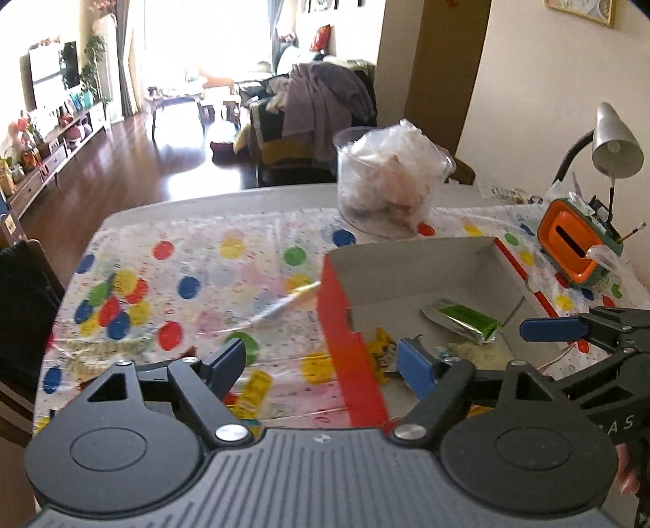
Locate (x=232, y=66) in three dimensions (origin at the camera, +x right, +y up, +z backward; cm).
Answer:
(-130.3, 298.6, -355.6)

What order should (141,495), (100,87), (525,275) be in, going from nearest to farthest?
(141,495) < (525,275) < (100,87)

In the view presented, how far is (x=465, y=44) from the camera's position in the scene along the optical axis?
1688mm

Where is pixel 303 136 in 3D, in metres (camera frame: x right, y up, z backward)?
(-0.119, 0.868, -1.823)

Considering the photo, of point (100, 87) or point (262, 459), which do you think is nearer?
point (262, 459)

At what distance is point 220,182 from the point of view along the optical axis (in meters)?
2.18

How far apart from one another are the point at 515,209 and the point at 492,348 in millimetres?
528

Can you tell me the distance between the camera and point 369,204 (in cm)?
55.6

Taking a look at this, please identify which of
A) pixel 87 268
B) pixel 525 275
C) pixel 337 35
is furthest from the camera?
pixel 337 35

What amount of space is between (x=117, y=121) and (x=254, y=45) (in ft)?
7.55

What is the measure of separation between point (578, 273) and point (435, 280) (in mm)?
377

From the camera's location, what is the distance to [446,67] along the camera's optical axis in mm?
1810

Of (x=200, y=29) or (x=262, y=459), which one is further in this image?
(x=200, y=29)

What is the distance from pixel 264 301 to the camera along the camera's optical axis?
0.43 m

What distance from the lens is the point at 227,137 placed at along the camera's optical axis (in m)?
2.48

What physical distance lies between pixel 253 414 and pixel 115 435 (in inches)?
10.92

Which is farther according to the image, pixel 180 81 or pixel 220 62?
pixel 220 62

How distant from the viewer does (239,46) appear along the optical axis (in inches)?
133.24

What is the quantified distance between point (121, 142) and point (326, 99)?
2742 mm

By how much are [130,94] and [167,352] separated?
4792 millimetres

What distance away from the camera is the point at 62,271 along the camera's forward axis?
55.16 inches

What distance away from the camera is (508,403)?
6.4 centimetres

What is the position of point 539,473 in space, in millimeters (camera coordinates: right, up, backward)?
(43, -40, -38)
